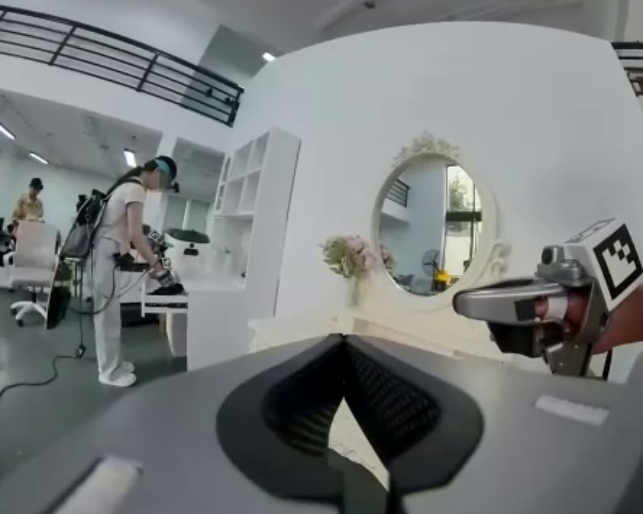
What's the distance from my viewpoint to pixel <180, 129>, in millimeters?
Approximately 2531 millimeters.

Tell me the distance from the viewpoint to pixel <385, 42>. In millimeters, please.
Approximately 985 millimeters.

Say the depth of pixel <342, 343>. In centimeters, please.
Approximately 10.4 centimeters.

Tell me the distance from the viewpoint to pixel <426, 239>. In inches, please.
Approximately 32.2 inches.

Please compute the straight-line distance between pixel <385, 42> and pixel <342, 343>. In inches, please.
Approximately 67.6 inches.

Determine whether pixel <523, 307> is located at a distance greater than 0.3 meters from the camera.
No.

